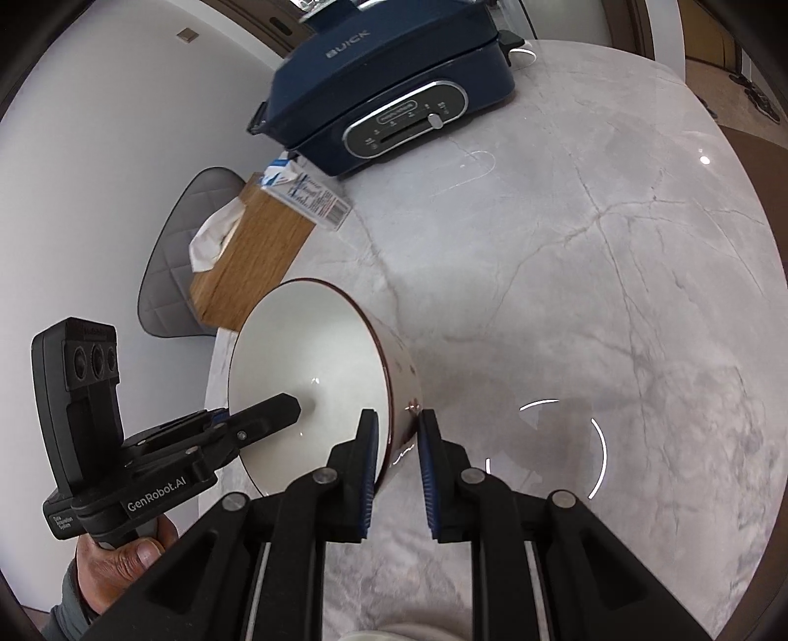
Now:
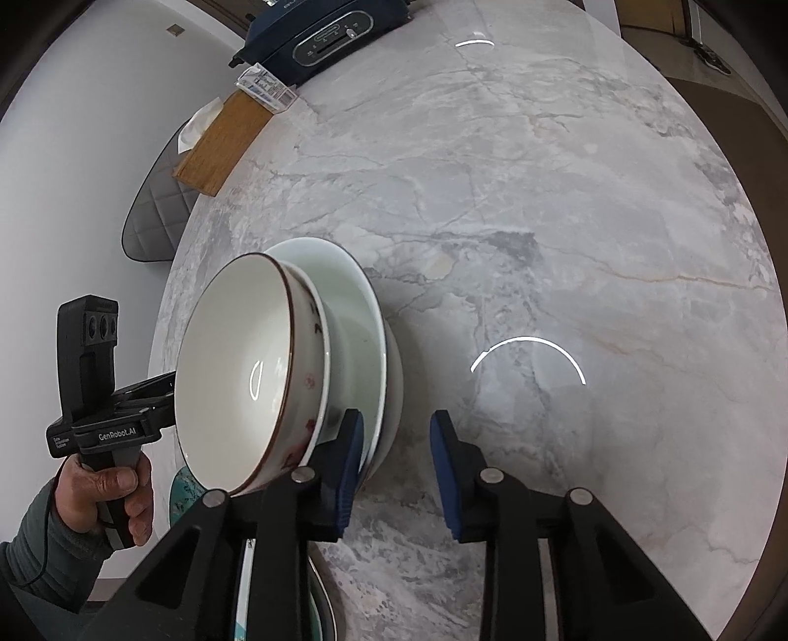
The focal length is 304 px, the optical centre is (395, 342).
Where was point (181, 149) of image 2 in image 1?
[195, 267]
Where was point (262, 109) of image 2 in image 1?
[301, 217]
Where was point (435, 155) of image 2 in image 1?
hidden
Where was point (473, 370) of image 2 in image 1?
out of view
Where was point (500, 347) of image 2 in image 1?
out of view
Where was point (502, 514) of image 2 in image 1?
on the gripper
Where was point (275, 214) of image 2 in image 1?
hidden
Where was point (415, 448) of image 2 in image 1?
out of view
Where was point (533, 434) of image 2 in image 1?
out of view
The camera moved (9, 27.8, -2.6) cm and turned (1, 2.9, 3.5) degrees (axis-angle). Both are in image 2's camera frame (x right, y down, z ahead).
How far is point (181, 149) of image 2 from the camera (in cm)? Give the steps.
Match in image 1: (195, 267)
Lens distortion: too large to triangulate
Depth by eye ≈ 37.6 cm
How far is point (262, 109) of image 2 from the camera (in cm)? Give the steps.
Match in image 1: (301, 217)
Lens distortion: too large to triangulate
Depth by eye ≈ 39.9 cm
